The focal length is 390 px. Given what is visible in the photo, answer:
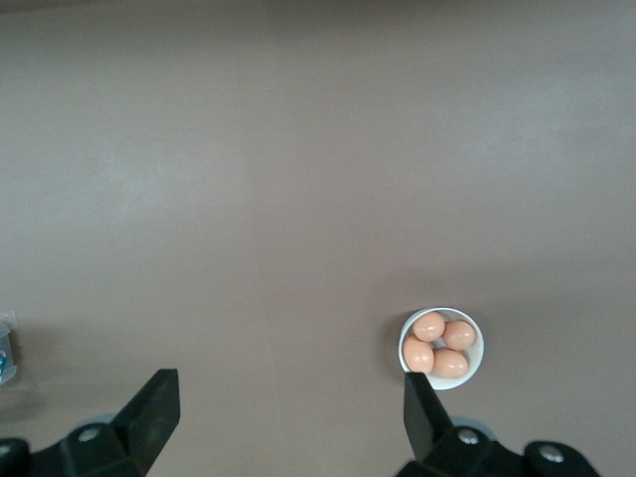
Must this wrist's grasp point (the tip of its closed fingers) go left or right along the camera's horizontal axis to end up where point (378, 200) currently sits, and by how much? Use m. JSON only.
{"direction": "right", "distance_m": 0.095}

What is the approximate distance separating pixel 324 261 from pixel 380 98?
9.77 inches

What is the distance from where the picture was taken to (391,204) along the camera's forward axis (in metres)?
0.562

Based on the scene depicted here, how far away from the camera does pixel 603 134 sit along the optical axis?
555 mm

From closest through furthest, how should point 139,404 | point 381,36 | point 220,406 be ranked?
1. point 139,404
2. point 381,36
3. point 220,406

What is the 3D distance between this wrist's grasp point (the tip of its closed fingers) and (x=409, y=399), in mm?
50

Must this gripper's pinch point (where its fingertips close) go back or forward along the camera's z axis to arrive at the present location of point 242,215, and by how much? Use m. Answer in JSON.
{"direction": "forward", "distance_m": 0.399}

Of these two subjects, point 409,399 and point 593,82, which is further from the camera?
point 593,82

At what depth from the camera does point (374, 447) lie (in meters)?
0.594

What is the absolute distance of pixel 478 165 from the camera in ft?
1.831

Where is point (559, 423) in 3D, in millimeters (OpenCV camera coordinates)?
(372, 286, 592)

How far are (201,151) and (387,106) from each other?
27.5 cm

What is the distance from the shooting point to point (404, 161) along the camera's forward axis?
21.93 inches

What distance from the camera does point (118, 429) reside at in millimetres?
112

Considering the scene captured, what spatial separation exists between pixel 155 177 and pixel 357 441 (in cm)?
50.3

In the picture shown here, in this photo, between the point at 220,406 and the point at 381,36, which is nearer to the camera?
the point at 381,36

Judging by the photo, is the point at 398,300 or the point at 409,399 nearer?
the point at 409,399

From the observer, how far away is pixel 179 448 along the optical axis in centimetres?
59.4

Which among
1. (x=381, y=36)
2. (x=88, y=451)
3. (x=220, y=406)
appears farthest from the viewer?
(x=220, y=406)

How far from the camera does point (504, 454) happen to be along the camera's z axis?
0.342 feet

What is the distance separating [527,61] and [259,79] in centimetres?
38.4

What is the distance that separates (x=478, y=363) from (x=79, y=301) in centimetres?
58.9

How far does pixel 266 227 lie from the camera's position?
565mm

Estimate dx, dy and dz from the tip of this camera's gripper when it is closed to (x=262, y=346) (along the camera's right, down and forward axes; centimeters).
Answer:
(-7.6, 10.1, 41.6)

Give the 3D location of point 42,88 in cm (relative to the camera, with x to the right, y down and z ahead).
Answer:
(-39.9, -21.7, 54.6)

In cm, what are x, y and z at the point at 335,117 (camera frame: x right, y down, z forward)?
(2.1, -17.5, 55.1)

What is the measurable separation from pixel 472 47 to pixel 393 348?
453 millimetres
